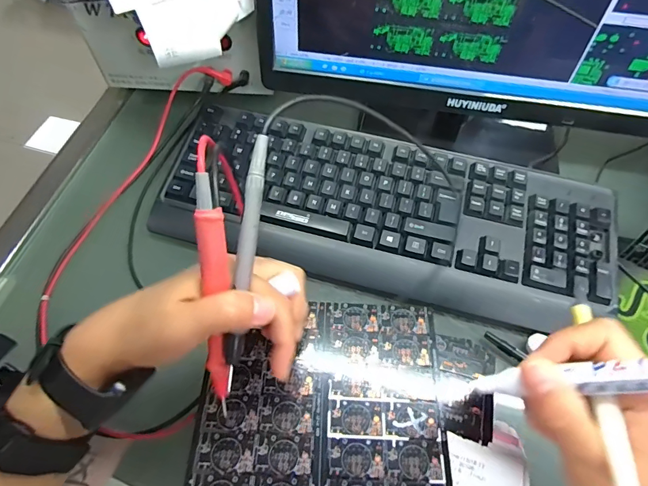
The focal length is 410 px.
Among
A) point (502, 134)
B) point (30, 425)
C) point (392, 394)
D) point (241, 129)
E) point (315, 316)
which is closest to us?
point (30, 425)

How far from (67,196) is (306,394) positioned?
334 millimetres

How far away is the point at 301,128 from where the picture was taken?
435 mm

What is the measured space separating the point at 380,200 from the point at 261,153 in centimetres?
18.5

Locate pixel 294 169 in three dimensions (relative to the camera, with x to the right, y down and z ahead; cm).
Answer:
(-3.0, -7.5, 41.2)

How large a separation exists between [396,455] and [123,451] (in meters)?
0.213

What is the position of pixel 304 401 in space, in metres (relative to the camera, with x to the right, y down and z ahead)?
(-0.014, 0.109, 0.282)

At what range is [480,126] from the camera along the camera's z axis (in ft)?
1.580

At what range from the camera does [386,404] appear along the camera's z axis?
11.12 inches

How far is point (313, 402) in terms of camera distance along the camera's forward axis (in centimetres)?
28.2

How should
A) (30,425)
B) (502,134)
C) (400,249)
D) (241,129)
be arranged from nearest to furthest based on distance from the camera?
(30,425)
(400,249)
(241,129)
(502,134)

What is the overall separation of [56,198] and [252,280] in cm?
30.7

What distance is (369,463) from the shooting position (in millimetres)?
263

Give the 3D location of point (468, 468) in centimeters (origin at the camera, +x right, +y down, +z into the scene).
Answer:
(9.3, 14.5, 26.4)

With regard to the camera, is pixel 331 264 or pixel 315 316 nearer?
pixel 315 316

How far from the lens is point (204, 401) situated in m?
0.276

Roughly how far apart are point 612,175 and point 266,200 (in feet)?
1.445

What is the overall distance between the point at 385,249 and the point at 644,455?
23.3cm

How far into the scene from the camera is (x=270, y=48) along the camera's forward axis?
0.404 meters

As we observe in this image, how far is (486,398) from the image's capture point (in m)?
0.288

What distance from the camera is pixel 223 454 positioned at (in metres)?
0.262

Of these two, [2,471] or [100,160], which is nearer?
[2,471]

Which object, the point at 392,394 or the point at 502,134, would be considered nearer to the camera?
the point at 392,394
